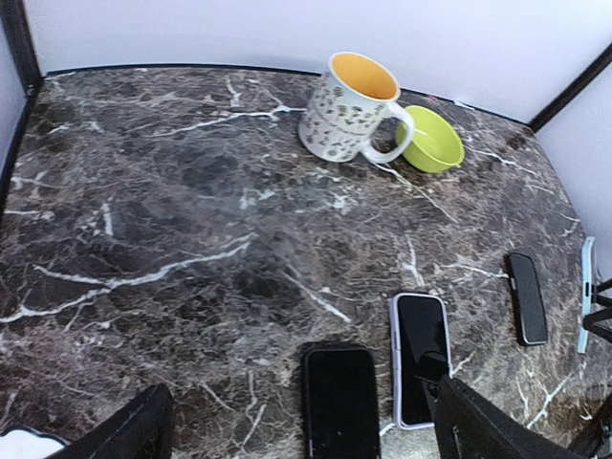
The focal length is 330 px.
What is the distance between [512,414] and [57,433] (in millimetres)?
526

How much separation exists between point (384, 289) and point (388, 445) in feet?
0.570

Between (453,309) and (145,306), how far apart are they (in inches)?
13.92

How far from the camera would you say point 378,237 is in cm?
38.8

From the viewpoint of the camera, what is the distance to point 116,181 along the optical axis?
1.043 feet

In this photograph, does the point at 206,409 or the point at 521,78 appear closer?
the point at 206,409

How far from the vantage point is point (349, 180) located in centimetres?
41.5

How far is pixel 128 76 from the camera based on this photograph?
38.6 centimetres

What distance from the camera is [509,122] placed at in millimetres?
686

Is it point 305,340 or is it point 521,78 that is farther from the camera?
point 521,78

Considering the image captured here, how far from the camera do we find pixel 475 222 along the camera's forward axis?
18.18 inches

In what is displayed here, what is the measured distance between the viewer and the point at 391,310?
1.116 ft

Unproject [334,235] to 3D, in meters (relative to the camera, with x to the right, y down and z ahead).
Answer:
(0.041, 0.006, 0.370)

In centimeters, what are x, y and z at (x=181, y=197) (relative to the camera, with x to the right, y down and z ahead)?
(-12.4, -3.5, 33.4)

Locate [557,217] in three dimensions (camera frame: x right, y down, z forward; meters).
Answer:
(0.577, -0.029, 0.574)

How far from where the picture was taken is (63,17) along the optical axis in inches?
12.14

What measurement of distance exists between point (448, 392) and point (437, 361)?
279 mm

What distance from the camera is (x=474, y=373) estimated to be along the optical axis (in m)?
0.344

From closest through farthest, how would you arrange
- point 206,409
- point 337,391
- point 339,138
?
point 206,409 → point 337,391 → point 339,138

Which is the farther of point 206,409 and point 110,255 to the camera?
point 110,255

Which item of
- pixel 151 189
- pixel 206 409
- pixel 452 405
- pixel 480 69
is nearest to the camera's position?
pixel 452 405

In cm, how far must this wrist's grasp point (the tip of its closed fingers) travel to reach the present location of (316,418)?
20.7

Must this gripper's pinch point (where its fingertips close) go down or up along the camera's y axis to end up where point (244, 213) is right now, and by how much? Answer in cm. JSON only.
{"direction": "up", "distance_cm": 7.2}

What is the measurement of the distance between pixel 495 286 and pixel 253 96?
0.445m

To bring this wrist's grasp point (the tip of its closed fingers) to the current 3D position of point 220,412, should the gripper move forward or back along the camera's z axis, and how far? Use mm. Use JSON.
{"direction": "forward", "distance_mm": 161}

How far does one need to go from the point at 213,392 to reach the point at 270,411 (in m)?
0.054

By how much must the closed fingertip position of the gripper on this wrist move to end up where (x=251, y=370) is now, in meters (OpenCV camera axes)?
(-0.045, 0.074, 0.186)
